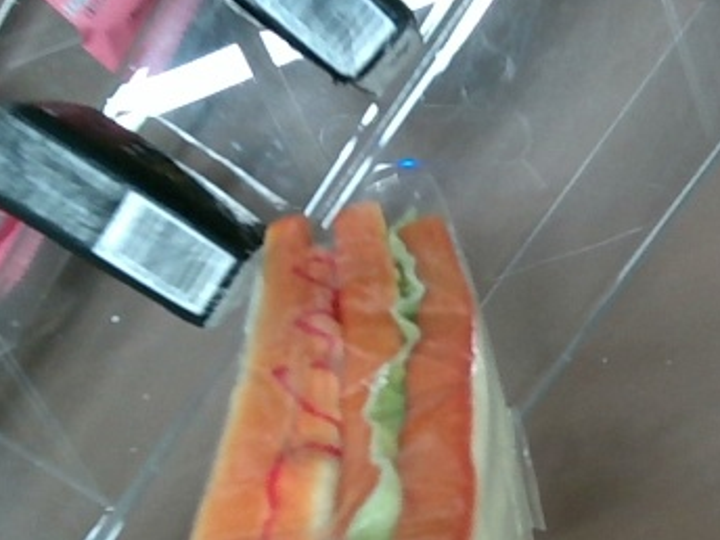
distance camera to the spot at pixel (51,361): 0.38 m
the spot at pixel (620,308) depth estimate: 0.35 m
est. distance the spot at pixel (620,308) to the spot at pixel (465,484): 0.25 m
